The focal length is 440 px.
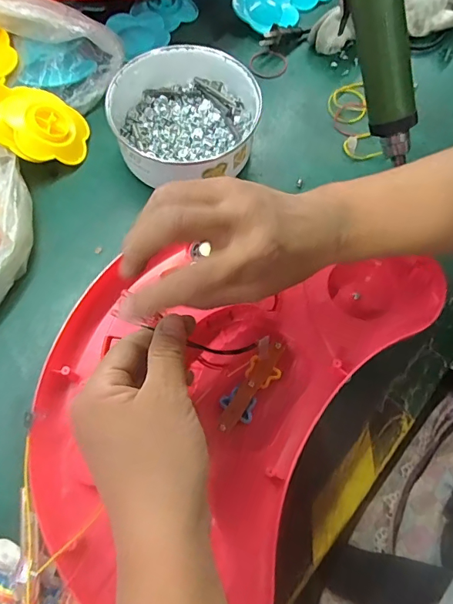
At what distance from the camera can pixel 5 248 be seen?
0.368 metres

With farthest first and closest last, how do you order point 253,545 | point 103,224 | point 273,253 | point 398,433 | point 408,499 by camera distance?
1. point 103,224
2. point 398,433
3. point 408,499
4. point 253,545
5. point 273,253

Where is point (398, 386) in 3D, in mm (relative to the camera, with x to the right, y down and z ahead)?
(144, 70, 366)

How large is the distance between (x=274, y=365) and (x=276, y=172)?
0.214m

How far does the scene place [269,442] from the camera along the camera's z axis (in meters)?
0.309

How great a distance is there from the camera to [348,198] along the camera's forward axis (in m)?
0.295

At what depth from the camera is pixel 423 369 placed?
1.214ft

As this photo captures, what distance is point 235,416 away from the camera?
32.4 cm

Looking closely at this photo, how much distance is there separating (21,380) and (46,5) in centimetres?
34.8

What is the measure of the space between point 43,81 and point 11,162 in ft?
0.358

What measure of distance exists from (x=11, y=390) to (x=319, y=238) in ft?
0.886

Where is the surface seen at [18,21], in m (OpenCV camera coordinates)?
(-0.195, -0.263, 0.411)

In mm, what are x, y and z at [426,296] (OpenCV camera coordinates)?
(158, -5, 346)

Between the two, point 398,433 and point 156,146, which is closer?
point 398,433

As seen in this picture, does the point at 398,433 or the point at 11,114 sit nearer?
the point at 398,433

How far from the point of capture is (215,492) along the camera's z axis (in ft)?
0.972

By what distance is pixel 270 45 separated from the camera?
0.508 meters

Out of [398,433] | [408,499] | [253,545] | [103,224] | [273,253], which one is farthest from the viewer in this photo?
[103,224]

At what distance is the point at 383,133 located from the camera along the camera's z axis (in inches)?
15.90

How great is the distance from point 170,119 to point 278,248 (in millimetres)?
273

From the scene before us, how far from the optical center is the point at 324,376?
1.054 ft

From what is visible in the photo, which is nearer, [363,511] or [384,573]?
[384,573]
